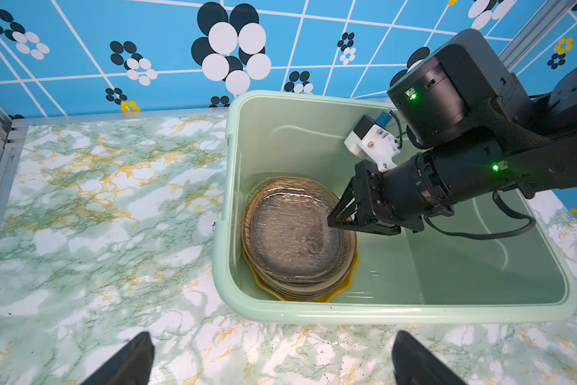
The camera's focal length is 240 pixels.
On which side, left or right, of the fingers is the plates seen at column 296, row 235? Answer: right
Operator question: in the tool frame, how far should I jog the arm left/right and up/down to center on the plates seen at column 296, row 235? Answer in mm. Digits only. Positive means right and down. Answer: [46, 129]
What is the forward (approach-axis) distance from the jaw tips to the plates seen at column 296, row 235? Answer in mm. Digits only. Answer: 270
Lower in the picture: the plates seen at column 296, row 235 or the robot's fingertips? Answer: the robot's fingertips
